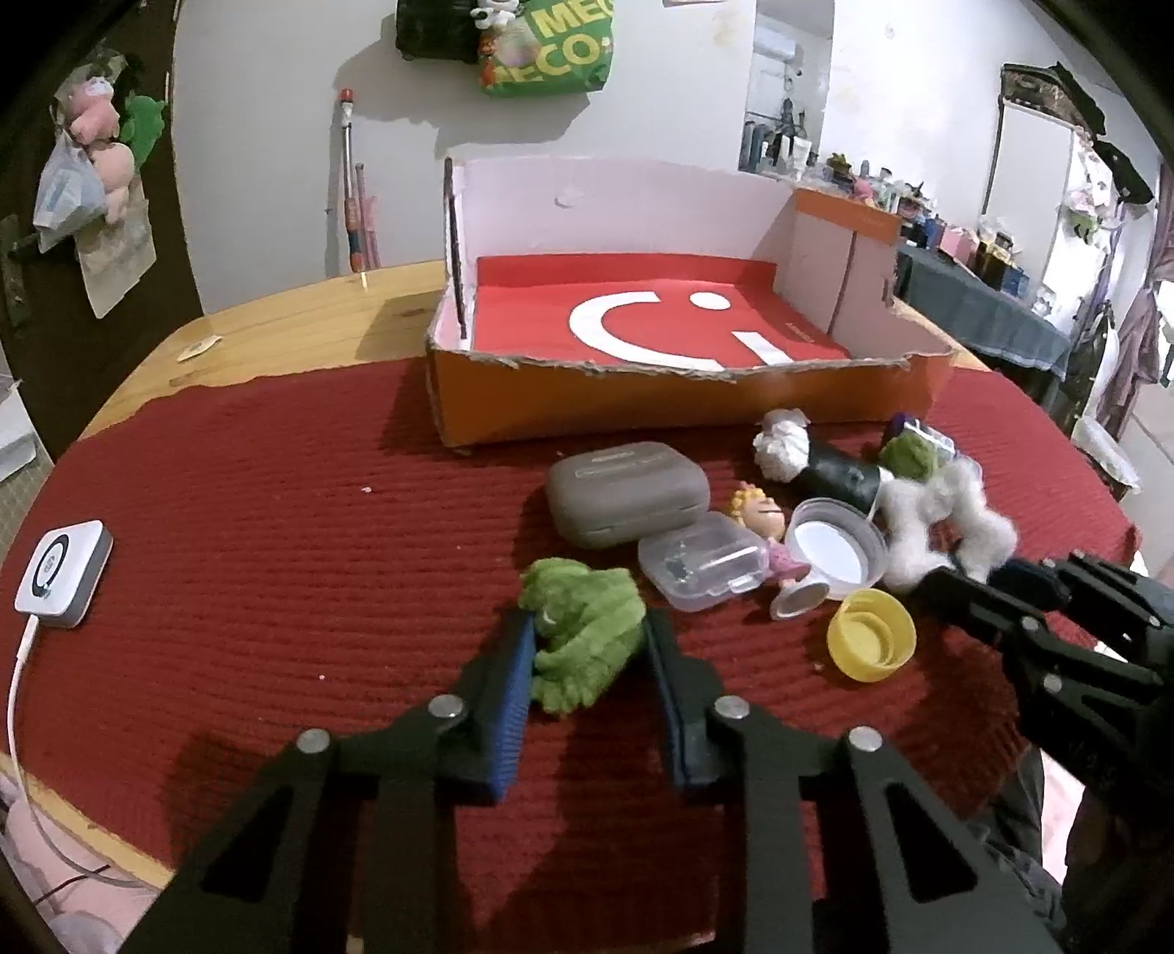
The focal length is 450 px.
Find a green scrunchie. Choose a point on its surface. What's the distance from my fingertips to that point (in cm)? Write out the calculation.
Where the fingertips would meet: pixel (587, 625), depth ≈ 13.1 cm
Green scrunchie: pixel (579, 630), depth ≈ 11.0 cm
Ahead = object depth - fingertip depth = 11.0 - 13.1 = -2.1 cm
Right of the fingertips ≈ -0.2 cm
Down from the fingertips ≈ -0.4 cm
Total distance = √(ahead² + right² + down²) = √((-2.1)² + (-0.2)² + (-0.4)²) = 2.1 cm
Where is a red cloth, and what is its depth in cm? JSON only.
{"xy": [293, 514], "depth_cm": 15.5}
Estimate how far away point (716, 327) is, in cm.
28.5
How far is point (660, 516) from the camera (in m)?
0.133
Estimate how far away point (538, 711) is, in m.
0.111
